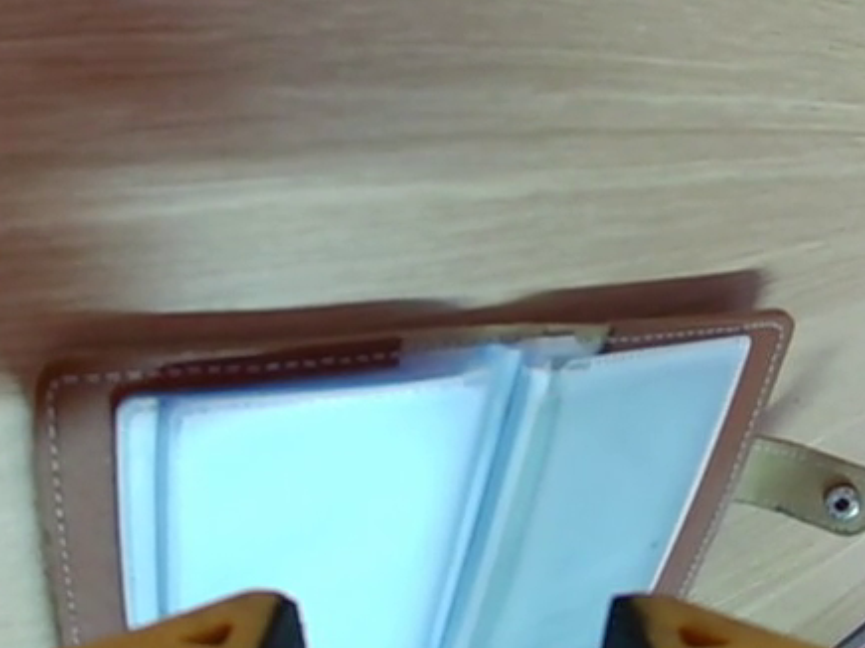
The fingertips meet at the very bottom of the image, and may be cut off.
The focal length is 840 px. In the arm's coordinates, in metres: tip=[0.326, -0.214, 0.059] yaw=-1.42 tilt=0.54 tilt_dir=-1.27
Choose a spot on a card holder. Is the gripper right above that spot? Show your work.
Card holder: at (432, 521)
Going straight down, the gripper lands at: (317, 450)
Error right in the picture ≈ 0.020 m
Error up in the picture ≈ -0.024 m
Picture right, in the arm's axes = (cos(yaw), sin(yaw)) = (cos(-1.42), sin(-1.42)) = (0.150, -0.989)
Picture up, in the arm's axes = (-sin(yaw), cos(yaw)) = (0.989, 0.150)
Move = error right × picture right + error up × picture up = 0.020 × (0.150, -0.989) + (-0.024) × (0.989, 0.150) = (-0.021, -0.023) m
Goal = tip + move = (0.326, -0.214) + (-0.021, -0.023) = (0.305, -0.237) m
Distance to move = √((-0.021)² + (-0.023)²) = 0.031 m
Lined up (within 0.02 m)? 0.031 ≥ 0.02, so no
